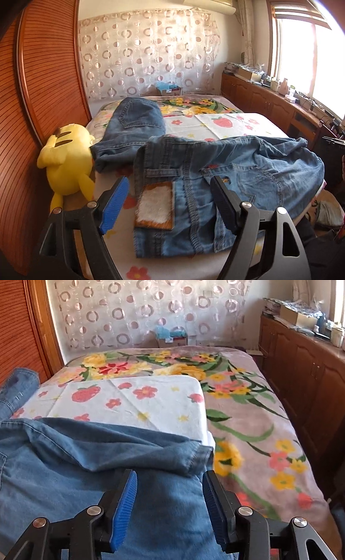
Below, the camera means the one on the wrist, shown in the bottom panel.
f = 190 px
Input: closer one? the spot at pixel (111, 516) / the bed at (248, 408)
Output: The spot at pixel (111, 516).
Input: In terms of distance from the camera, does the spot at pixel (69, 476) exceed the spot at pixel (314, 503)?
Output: Nope.
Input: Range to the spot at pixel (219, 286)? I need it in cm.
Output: Approximately 156.9 cm.
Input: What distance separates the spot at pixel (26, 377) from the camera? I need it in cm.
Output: Approximately 45.5 cm.
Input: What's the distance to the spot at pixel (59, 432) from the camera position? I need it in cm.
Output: Approximately 27.6 cm.
